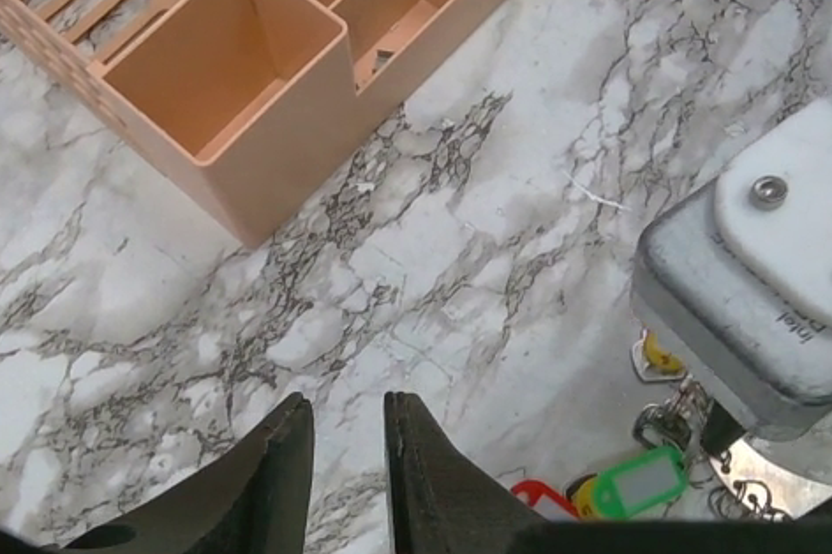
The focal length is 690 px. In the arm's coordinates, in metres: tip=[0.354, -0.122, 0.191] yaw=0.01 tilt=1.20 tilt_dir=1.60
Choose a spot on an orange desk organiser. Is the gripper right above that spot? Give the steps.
Orange desk organiser: pixel (247, 52)
Where the gripper would land: (387, 483)
Gap right in the image ≈ -0.062 m
Gap up in the image ≈ 0.199 m
Image right, in the arm's axes = (cos(yaw), sin(yaw)) = (cos(0.01), sin(0.01)) = (1.000, 0.010)
Image up, in the arm's axes = (-sin(yaw), cos(yaw)) = (-0.010, 1.000)
Move = gap right * image right + gap up * image up = -0.062 * (1.000, 0.010) + 0.199 * (-0.010, 1.000) = (-0.064, 0.198) m
New position = tip + move = (0.354, -0.122) + (-0.064, 0.198) = (0.290, 0.076) m
Distance to move = sqrt((-0.064)^2 + 0.198^2) = 0.208 m
Lined up (within 0.02 m)? 0.208 >= 0.02, so no
